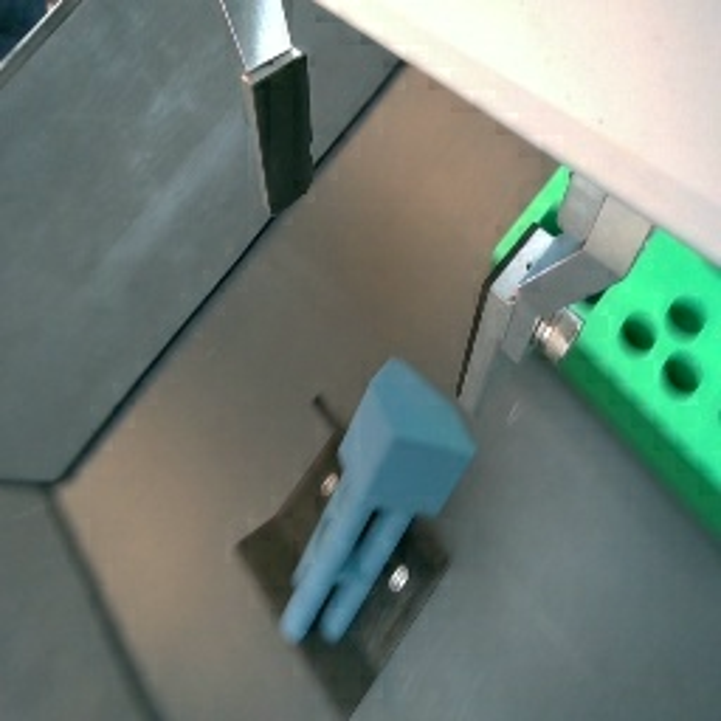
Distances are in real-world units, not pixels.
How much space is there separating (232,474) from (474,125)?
1.106ft

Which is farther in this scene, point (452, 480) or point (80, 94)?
point (80, 94)

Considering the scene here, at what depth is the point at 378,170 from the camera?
43.6cm

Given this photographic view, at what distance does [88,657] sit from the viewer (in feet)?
1.131

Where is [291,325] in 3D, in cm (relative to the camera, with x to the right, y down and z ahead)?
(-5.7, -2.4, 40.9)

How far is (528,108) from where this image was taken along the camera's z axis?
7.8 cm

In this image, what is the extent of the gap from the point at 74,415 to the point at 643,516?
479 millimetres

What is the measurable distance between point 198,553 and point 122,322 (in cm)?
17.5

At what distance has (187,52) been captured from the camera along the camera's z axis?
0.392 m

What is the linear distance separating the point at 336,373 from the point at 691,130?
333 millimetres

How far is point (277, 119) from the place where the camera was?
14.5 cm

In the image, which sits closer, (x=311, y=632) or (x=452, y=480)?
(x=452, y=480)

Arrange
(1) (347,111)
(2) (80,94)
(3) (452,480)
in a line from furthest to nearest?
(1) (347,111) > (2) (80,94) > (3) (452,480)

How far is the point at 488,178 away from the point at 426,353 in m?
0.142

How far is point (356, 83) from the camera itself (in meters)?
0.448

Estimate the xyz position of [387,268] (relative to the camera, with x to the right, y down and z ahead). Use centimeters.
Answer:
(3.2, -6.3, 40.5)

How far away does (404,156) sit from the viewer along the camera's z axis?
0.434 meters

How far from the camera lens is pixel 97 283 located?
1.293 ft

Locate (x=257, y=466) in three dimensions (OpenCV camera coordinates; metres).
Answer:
(-0.082, 0.069, 0.380)

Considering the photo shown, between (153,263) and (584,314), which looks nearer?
(584,314)

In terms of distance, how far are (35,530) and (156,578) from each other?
0.119 m

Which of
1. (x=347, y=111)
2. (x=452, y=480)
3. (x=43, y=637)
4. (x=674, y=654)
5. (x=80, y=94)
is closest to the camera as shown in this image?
(x=452, y=480)

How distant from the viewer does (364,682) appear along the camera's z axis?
0.304m
